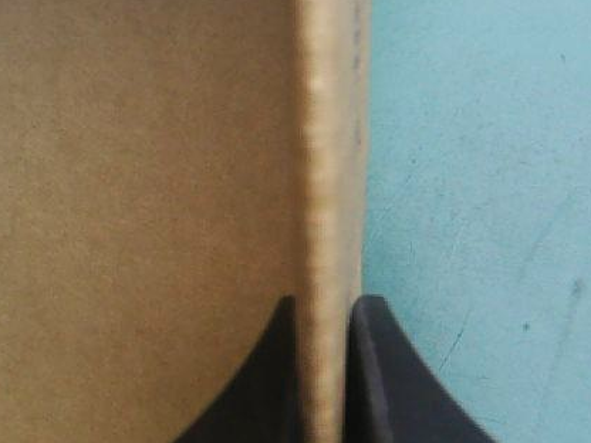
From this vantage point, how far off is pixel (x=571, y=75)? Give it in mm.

431 mm

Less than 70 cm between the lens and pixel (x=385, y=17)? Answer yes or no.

Yes

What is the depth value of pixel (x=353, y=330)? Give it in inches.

4.2 in

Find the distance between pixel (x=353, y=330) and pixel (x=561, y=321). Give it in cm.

32.9 cm

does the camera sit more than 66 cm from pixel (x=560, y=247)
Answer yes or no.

No

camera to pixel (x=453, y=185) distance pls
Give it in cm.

42.5 cm

